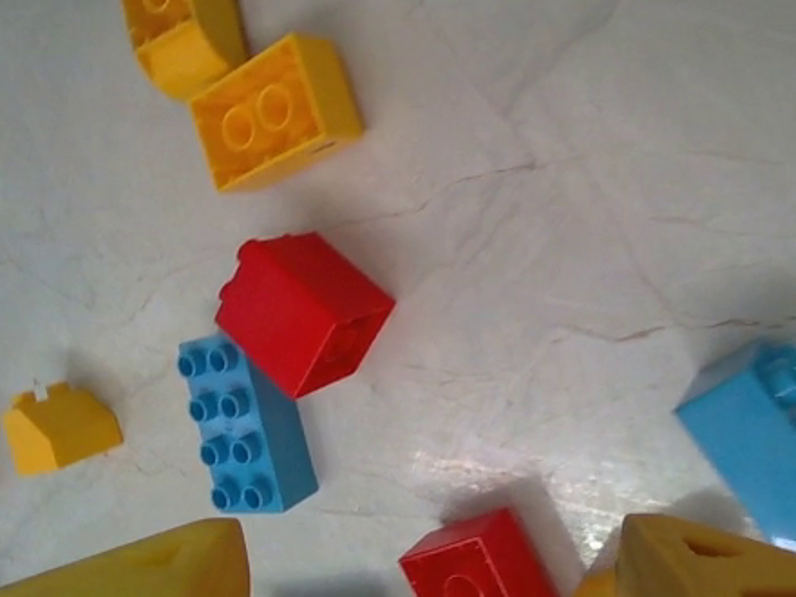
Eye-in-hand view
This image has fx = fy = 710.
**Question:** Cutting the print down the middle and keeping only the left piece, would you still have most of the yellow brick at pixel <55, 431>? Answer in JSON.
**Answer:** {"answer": "yes"}

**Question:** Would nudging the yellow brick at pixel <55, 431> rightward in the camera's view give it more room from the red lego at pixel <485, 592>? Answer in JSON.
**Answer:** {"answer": "no"}

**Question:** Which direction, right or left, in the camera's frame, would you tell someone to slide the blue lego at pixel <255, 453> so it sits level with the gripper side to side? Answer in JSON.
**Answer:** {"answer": "right"}

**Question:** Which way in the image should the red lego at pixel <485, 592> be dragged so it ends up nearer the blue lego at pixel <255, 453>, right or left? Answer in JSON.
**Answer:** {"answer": "left"}

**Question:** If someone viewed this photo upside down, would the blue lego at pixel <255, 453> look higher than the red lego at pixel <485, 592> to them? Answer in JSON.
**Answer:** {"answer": "no"}

